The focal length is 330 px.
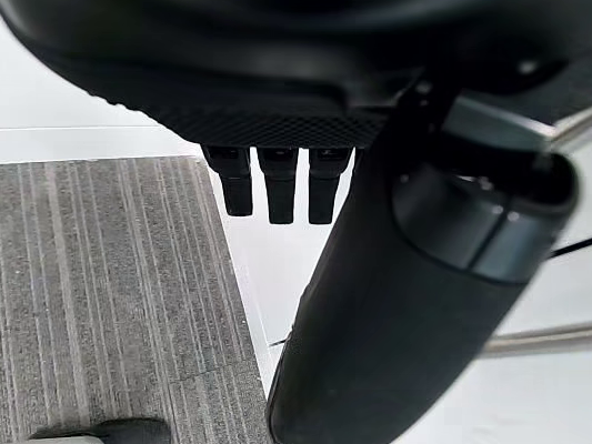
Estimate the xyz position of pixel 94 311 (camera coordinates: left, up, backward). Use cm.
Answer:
(33.4, -14.9, -54.8)

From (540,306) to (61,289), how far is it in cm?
64.2

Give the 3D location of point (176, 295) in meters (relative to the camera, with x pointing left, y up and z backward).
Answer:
(0.217, -0.134, -0.598)

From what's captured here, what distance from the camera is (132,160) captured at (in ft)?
2.203

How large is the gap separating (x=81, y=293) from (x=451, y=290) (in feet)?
2.111

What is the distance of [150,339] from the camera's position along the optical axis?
0.558 m

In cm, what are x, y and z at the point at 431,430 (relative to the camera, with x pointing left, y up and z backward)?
(-9.2, -14.1, -21.5)

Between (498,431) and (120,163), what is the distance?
2.308 ft

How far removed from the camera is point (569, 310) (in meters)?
0.132

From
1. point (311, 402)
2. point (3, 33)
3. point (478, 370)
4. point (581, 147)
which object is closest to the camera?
point (311, 402)

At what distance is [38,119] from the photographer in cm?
52.4

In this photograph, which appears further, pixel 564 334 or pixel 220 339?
pixel 220 339

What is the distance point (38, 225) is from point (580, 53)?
712mm

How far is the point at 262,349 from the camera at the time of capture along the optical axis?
1.830ft

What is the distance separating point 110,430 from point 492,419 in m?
0.527

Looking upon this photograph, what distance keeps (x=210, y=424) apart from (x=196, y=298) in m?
0.216

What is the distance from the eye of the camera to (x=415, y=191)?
0.141ft

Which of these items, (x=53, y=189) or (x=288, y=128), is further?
(x=53, y=189)

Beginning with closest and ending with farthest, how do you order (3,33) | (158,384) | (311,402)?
(311,402), (3,33), (158,384)

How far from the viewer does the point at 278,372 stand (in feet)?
0.240

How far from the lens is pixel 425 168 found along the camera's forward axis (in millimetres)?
42

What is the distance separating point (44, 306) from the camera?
1.735 feet
